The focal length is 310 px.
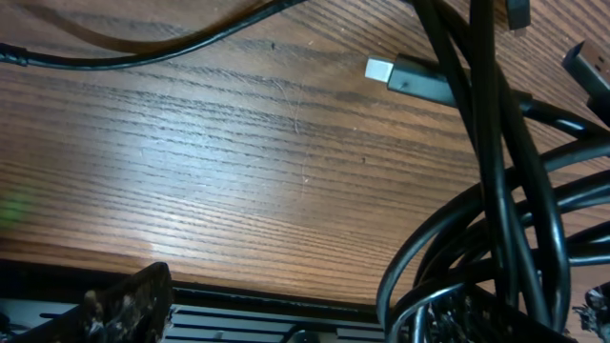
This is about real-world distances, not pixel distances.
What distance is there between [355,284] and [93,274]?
0.684 feet

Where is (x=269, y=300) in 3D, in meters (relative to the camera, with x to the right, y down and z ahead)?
(-0.032, 0.112, 0.268)

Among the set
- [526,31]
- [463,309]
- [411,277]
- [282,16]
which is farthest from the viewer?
[411,277]

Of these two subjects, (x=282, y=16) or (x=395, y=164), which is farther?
(x=395, y=164)

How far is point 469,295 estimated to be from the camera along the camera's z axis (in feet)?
0.252

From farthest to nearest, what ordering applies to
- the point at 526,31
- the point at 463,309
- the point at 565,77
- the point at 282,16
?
the point at 565,77
the point at 526,31
the point at 282,16
the point at 463,309

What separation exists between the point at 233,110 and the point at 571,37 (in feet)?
0.608

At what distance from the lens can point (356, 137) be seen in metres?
0.184

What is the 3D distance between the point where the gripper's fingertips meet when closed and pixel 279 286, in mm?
183

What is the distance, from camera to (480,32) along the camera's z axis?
79 millimetres

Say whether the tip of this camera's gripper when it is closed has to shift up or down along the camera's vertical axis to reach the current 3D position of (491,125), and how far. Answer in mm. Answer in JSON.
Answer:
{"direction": "up", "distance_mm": 45}

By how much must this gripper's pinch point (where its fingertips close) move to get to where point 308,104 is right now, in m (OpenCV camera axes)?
(0.002, -0.070, 0.071)

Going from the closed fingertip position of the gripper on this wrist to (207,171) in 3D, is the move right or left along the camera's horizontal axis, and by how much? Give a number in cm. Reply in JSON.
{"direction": "left", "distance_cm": 5.7}

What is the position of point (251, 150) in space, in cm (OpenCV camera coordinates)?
(-3.2, -1.3, 17.9)

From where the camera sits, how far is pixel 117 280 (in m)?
0.228

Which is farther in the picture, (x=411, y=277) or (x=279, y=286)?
(x=411, y=277)

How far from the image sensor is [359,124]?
179 millimetres

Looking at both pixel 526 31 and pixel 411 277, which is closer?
pixel 526 31

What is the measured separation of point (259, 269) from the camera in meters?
0.247

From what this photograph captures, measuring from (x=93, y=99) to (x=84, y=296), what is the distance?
0.425ft

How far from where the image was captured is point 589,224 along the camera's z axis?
0.918 ft

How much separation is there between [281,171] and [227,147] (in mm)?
36

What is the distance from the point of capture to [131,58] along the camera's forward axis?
13.8cm

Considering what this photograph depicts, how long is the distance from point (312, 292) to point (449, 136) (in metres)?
0.178

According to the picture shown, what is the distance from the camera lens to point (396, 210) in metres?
0.229

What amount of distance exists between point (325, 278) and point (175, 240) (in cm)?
12.8

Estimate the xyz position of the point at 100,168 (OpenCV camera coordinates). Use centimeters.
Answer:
(-11.4, -0.2, 17.1)
